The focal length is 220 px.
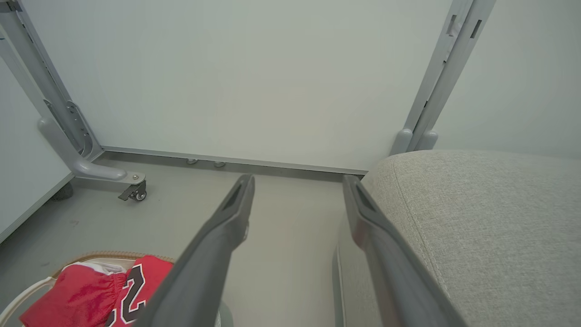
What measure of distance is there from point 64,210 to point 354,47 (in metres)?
0.904

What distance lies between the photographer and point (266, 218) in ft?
2.087

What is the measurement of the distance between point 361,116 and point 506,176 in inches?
13.90

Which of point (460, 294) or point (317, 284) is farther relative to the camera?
point (317, 284)

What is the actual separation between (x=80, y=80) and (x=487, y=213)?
906 millimetres

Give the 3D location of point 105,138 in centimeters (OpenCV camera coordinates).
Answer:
(-59.9, -7.9, 70.7)

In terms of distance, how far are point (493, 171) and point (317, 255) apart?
1.326 ft

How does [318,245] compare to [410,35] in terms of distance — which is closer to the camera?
[410,35]

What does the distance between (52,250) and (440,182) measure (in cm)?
85.4

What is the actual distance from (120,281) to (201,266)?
41.4 centimetres

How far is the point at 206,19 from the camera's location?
472mm

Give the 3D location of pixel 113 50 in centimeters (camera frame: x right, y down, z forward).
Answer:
(-43.5, -27.6, 52.9)

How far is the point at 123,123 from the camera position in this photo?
2.176ft

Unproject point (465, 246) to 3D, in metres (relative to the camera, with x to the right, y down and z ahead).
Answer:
(0.171, 0.081, 0.211)

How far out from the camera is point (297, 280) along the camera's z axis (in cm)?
50.7

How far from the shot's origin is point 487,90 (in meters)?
0.512

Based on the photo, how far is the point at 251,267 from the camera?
52.6 cm

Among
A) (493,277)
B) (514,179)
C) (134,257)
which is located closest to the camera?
(493,277)

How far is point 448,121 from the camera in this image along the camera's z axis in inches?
22.53

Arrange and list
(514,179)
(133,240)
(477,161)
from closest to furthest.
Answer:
1. (514,179)
2. (477,161)
3. (133,240)

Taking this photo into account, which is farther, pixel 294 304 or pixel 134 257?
pixel 294 304

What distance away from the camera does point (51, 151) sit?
0.557 metres

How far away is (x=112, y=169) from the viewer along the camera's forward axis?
2.081 ft
